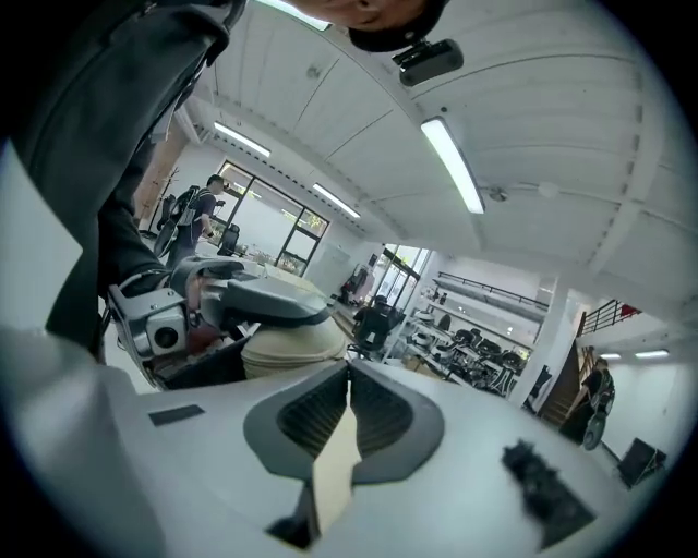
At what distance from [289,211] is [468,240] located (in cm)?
463.4

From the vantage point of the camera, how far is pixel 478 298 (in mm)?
2387

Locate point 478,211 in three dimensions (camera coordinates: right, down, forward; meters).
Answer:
(1.462, -0.792, 1.549)

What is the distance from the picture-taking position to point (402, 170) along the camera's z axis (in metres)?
2.062

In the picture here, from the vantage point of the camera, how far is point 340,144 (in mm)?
2033

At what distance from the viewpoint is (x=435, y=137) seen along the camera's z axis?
1007 mm

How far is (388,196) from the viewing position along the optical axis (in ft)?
9.539

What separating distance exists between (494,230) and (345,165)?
2755 mm

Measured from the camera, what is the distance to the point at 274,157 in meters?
3.043

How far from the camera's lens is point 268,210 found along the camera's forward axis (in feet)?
13.682

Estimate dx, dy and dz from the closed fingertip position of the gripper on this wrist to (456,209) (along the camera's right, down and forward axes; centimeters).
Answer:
(166.1, -117.1, 212.9)

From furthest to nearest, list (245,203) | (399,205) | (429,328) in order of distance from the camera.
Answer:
(245,203) → (399,205) → (429,328)

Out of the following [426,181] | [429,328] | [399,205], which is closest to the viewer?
[426,181]

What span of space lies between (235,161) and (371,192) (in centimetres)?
366.5

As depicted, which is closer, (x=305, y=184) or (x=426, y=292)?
(x=426, y=292)

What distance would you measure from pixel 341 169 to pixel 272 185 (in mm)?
2457

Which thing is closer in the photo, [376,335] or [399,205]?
[376,335]

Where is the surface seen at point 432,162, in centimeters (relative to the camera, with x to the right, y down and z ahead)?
(99.0, -144.9, 165.4)

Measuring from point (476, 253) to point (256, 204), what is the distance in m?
5.441

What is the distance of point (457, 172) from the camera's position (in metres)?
1.233

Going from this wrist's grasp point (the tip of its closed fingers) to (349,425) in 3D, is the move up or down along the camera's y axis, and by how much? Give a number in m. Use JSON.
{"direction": "down", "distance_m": 0.445}

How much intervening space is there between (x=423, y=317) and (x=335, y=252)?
3.301 metres

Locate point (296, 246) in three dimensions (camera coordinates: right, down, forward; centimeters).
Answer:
(-173.2, -102.6, 486.2)

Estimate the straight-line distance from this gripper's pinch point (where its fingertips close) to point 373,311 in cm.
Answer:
227.3

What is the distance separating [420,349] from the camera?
248.5cm

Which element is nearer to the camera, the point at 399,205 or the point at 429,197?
the point at 429,197

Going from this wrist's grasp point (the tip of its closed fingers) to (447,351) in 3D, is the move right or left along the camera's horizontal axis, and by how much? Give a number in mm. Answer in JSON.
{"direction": "right", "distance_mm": 1479}
